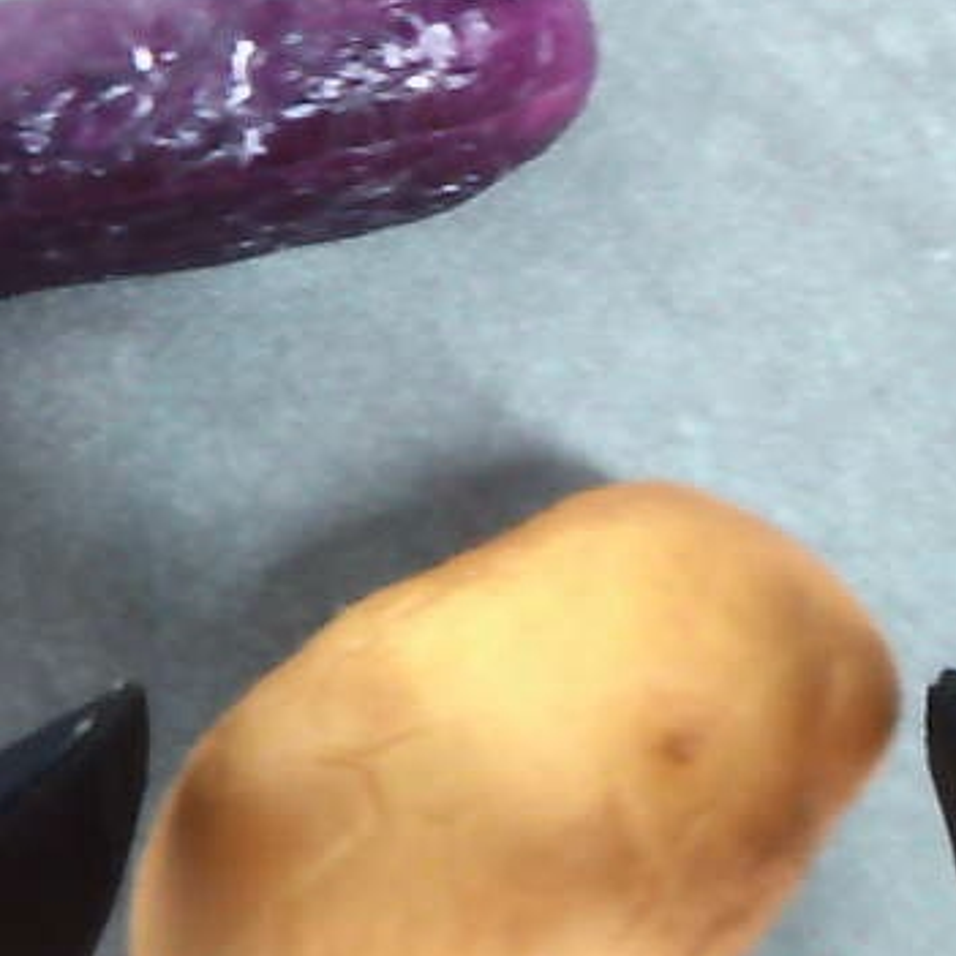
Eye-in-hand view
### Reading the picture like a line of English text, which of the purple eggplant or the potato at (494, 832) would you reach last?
the potato

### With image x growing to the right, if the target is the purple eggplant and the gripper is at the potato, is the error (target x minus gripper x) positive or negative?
negative

